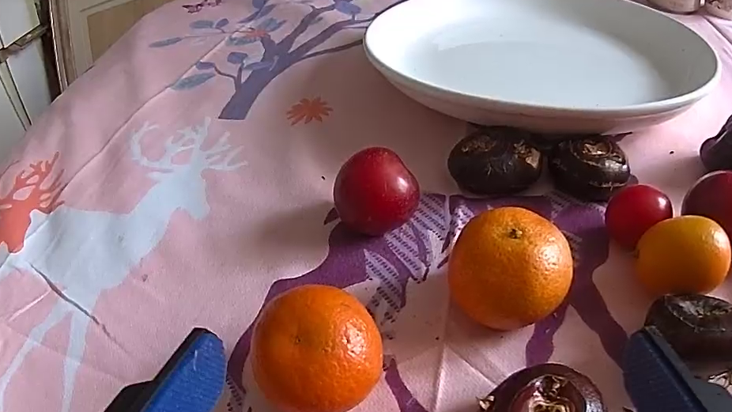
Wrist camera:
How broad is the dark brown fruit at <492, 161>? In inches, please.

1.9

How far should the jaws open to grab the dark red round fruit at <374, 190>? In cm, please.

3.7

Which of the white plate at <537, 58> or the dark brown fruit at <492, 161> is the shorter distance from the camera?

dark brown fruit

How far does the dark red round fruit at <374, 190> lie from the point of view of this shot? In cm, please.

21.0

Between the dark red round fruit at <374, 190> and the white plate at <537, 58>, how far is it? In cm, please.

21.1

